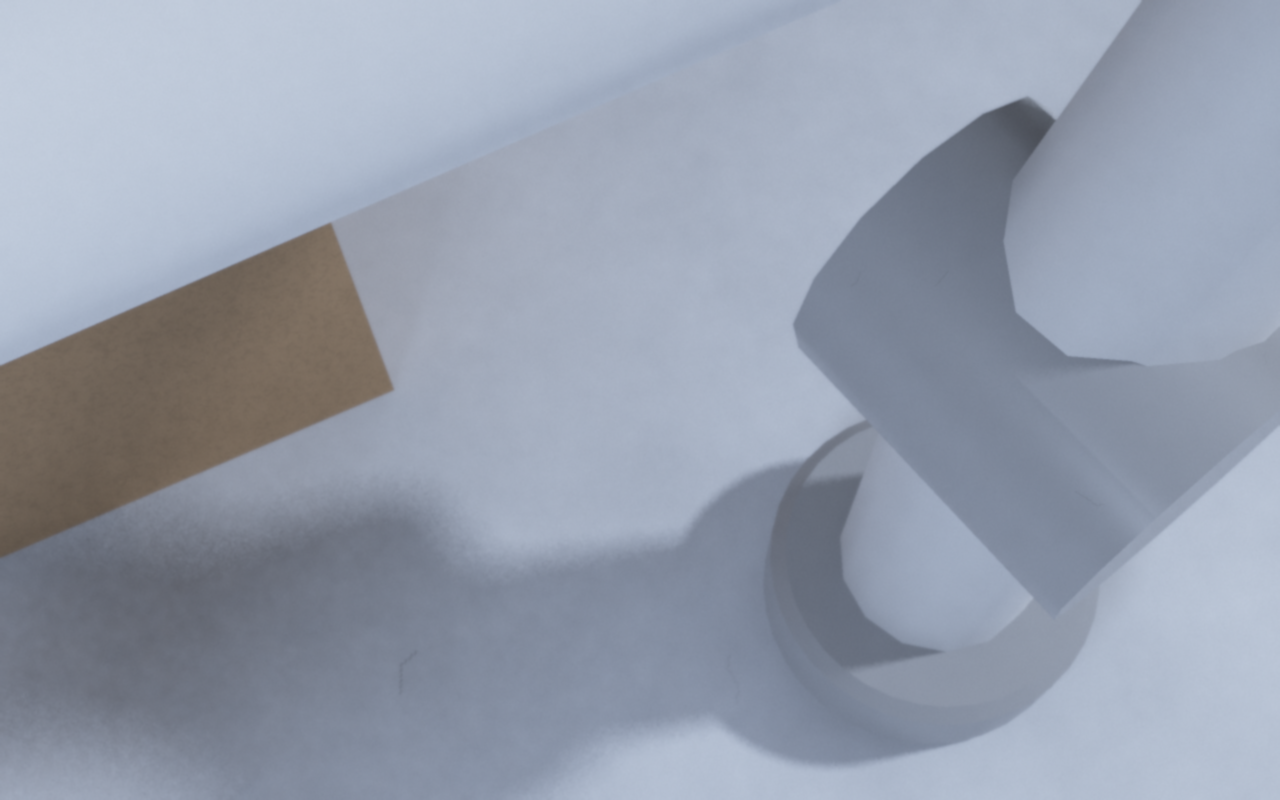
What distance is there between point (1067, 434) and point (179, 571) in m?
0.290

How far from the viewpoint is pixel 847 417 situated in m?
0.476

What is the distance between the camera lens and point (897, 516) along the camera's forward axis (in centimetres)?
34.9

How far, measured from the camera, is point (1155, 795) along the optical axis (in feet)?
1.407

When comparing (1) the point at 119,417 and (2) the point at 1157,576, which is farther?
(2) the point at 1157,576

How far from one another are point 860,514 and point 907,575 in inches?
0.89

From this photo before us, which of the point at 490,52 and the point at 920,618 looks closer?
the point at 490,52

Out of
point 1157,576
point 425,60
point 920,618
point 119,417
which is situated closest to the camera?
point 425,60

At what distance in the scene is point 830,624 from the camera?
1.356 ft

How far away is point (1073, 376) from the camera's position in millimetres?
267

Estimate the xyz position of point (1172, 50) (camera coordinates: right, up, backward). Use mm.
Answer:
(83, 55, -237)

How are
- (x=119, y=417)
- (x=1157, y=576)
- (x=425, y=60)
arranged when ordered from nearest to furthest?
1. (x=425, y=60)
2. (x=119, y=417)
3. (x=1157, y=576)

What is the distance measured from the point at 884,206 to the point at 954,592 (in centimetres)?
11.9

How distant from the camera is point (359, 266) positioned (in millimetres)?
498

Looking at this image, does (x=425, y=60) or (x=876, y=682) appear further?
(x=876, y=682)

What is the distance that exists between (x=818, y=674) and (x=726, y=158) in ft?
0.611

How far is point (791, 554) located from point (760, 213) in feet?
0.441

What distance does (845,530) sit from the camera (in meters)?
0.413

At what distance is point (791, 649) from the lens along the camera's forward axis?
42.5cm

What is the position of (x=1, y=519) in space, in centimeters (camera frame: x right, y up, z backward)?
(-18.5, -3.5, -43.8)

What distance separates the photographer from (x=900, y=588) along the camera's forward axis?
0.379 meters

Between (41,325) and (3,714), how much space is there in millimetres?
331

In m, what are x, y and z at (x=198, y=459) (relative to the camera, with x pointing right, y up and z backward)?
(-0.134, -0.018, -0.461)
